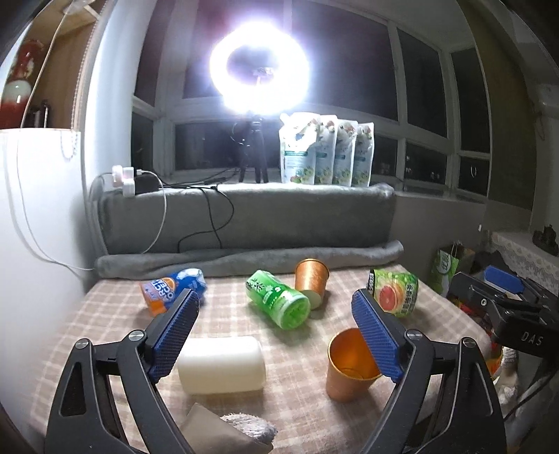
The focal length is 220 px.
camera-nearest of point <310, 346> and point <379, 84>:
point <310, 346>
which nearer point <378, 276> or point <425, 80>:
point <378, 276>
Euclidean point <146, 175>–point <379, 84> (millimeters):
1563
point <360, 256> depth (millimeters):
511
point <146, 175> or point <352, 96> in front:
point <146, 175>
